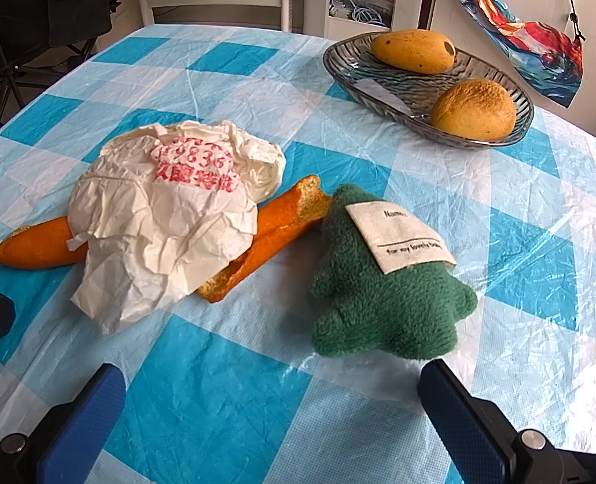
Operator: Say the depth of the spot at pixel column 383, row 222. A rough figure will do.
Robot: Its depth is about 117 mm.
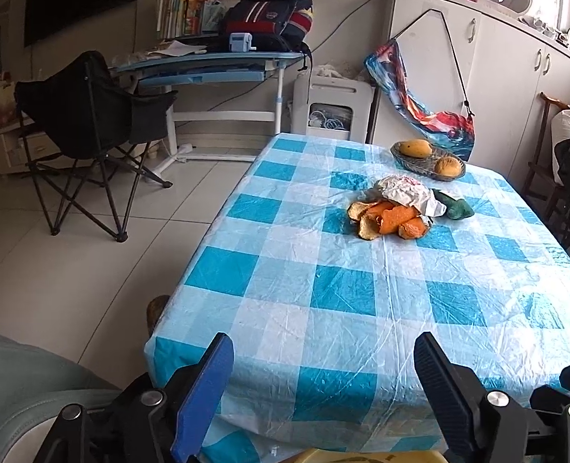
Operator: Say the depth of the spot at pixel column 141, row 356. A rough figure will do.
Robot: Its depth is about 644 mm.
